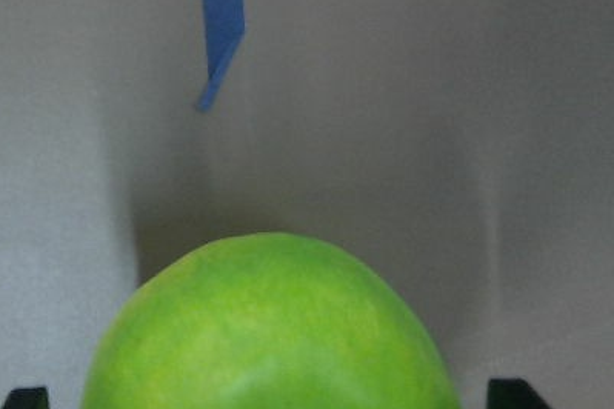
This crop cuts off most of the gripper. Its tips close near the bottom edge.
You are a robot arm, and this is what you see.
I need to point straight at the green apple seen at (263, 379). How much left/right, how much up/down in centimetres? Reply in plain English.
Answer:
The planar move that aligns the end effector with the green apple seen at (263, 379) is 0.2 centimetres left and 1.6 centimetres up.
